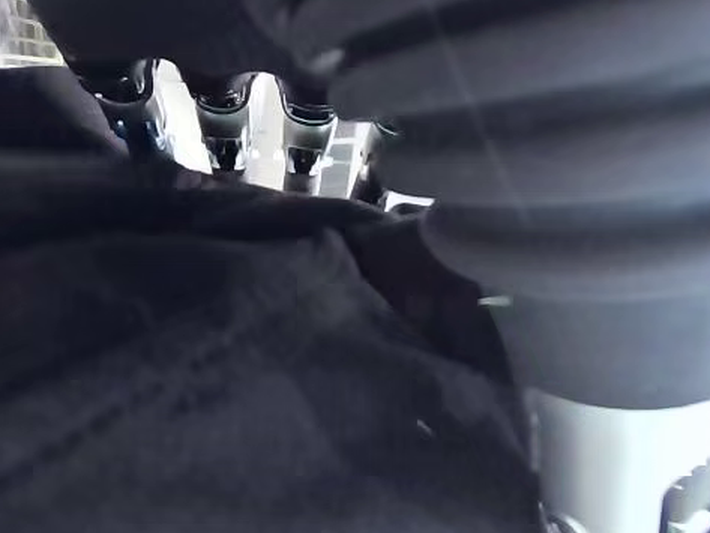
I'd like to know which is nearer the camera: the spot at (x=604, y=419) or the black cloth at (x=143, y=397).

spot at (x=604, y=419)

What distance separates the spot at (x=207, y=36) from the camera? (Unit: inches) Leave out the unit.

3

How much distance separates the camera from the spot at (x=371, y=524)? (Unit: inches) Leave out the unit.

3

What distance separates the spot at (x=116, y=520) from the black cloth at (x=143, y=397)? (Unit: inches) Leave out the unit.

1

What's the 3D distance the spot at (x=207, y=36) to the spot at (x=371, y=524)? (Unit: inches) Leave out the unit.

3

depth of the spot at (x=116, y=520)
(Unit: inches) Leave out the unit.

3

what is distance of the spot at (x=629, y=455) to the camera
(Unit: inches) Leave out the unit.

3

